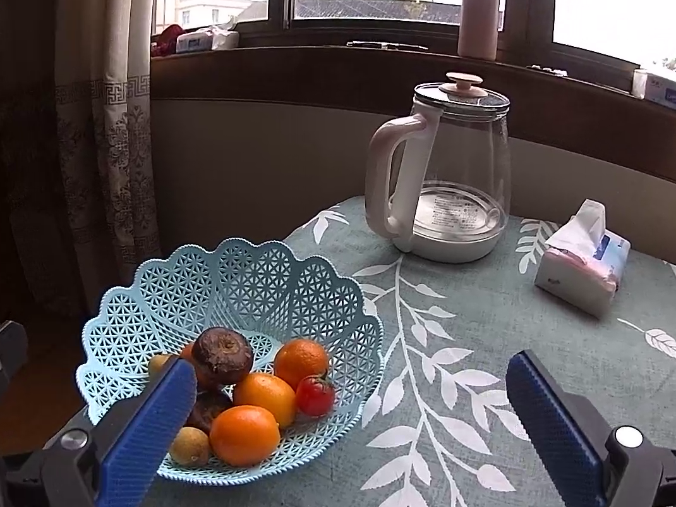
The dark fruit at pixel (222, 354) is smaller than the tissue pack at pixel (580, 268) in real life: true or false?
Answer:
true
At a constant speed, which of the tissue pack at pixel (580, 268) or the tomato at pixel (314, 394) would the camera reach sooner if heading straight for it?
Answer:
the tomato
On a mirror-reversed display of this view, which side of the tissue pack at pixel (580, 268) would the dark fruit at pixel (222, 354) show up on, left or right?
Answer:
right
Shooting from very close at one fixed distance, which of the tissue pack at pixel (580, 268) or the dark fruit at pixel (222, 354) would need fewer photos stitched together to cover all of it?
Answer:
the dark fruit
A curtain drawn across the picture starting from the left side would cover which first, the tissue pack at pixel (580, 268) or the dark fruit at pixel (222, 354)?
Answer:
the dark fruit
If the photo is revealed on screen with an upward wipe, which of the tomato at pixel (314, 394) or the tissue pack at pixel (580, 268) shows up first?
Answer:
the tomato
